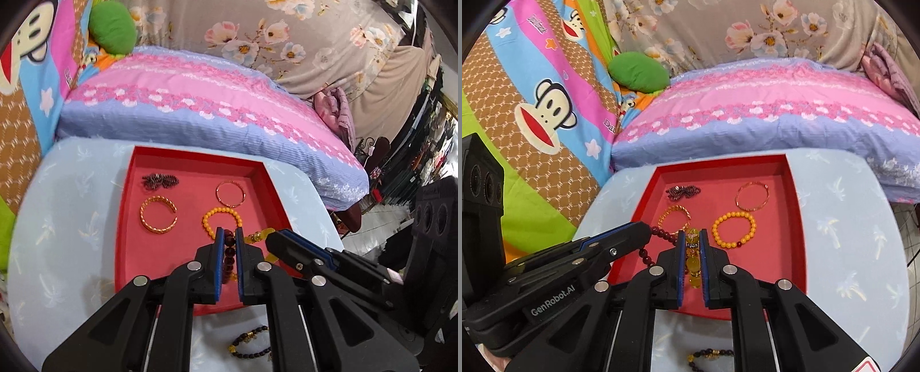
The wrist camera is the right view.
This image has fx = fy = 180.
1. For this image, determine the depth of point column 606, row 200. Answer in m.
~0.411 m.
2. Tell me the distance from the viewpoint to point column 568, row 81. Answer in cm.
~37.7 cm.
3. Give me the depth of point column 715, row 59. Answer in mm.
~853 mm.
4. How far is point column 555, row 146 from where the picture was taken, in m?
~0.344 m.
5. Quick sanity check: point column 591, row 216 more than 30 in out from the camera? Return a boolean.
False
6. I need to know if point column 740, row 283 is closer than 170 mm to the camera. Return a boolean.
True
